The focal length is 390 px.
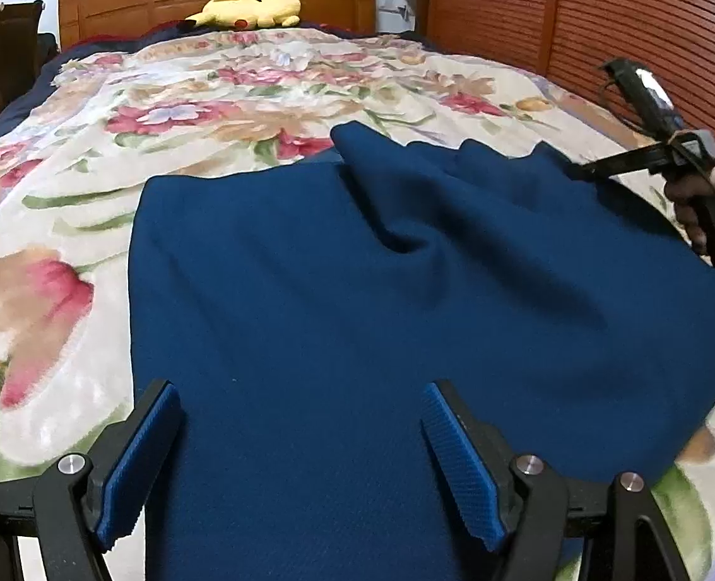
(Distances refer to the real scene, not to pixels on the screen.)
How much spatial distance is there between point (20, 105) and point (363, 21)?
145.0 cm

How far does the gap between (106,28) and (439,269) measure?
5.446 ft

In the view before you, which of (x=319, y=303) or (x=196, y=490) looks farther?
(x=319, y=303)

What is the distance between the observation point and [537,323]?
7.09 inches

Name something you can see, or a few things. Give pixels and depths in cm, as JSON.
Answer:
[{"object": "floral blanket", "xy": [14, 305], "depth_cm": 18.0}, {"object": "navy garment", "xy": [373, 317], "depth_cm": 17.9}, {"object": "yellow plush toy", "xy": [254, 5], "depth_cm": 113.3}]

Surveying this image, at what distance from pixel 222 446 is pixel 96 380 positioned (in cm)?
8.9

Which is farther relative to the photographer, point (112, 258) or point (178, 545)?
point (112, 258)

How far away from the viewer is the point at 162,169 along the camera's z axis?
0.332 meters

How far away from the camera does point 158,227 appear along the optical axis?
0.722 feet

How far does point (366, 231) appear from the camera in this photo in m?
0.223

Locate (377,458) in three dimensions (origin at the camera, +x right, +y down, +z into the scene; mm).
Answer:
(8, 58, 127)

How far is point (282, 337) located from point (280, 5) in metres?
1.510

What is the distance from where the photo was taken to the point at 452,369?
161 millimetres

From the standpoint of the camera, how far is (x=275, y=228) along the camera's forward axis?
22.3cm

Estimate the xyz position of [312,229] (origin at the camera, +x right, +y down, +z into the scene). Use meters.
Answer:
(-0.026, -0.035, 0.223)

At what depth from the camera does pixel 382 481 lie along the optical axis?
12.1cm

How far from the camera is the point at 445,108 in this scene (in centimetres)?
57.0

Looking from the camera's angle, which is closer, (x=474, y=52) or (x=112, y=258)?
(x=112, y=258)
